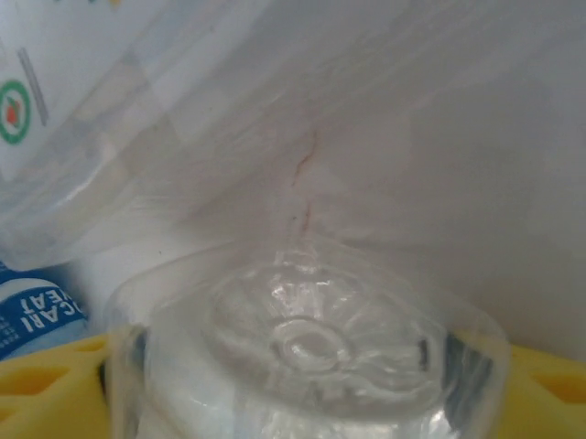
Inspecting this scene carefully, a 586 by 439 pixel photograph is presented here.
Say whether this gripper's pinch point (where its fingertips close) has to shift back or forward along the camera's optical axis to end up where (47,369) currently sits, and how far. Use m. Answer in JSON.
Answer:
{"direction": "back", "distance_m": 0.023}

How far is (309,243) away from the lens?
0.10m

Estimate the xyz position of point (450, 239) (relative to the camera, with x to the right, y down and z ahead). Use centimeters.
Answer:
(3.8, 0.5, 8.5)

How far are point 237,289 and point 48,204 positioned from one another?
9.3 cm

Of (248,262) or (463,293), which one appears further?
(248,262)

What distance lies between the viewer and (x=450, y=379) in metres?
0.08

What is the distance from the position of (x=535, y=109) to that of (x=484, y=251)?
1.25 inches

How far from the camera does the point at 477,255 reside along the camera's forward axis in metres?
0.08

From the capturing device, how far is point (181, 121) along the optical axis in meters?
0.11

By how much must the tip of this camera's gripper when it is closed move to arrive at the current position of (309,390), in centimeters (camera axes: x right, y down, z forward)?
(0.3, 0.8, -0.7)

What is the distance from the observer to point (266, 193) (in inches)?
4.05

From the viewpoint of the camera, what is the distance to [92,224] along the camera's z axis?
137 millimetres

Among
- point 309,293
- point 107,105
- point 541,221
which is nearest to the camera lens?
point 541,221

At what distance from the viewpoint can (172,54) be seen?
0.11 meters

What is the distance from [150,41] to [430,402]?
12.5cm

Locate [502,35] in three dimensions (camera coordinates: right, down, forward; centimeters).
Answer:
(4.3, -3.8, 7.3)

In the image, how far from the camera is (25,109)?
6.1cm

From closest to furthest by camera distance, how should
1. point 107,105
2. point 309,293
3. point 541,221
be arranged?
1. point 541,221
2. point 309,293
3. point 107,105

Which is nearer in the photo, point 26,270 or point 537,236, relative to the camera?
point 537,236

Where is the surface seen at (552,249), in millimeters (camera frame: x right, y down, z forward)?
(56, 6, 77)

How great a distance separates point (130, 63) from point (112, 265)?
0.07 m

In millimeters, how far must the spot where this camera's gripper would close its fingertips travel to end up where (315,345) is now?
5

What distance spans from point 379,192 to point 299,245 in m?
0.03

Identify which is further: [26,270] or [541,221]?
[26,270]

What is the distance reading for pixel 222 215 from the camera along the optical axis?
111mm

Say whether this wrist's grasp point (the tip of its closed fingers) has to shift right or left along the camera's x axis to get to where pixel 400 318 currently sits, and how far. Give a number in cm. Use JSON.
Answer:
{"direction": "right", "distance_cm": 2.6}

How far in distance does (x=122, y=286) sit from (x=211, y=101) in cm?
8.0
